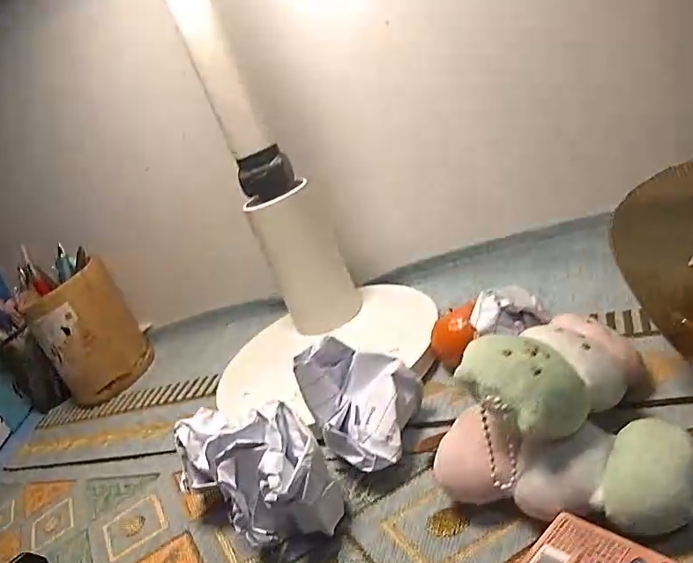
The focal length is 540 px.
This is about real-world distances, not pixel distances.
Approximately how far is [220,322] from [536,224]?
29.3 centimetres

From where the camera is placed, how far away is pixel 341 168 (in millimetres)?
404

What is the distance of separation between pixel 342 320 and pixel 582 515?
0.23 meters

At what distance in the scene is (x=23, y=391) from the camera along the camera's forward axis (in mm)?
556

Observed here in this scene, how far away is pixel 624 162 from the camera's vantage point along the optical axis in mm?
334

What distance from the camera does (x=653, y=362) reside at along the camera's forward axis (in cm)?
25.0

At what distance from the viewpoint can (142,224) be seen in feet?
1.58

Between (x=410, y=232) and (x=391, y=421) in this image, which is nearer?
(x=391, y=421)

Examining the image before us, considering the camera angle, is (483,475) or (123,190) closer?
(483,475)

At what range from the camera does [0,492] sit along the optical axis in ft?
1.37

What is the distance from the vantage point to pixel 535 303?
0.855ft

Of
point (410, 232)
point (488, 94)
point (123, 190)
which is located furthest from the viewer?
point (123, 190)

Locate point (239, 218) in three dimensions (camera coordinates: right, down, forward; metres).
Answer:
(-0.089, -0.055, 0.450)

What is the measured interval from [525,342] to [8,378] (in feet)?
1.92

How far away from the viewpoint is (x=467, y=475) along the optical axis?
20.1cm

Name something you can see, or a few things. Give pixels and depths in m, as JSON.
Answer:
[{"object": "lamp", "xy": [196, 18], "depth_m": 0.299}]

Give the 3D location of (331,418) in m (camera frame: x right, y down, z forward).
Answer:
(-0.008, 0.069, 0.269)

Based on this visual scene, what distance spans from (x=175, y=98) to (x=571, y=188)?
30.9 centimetres
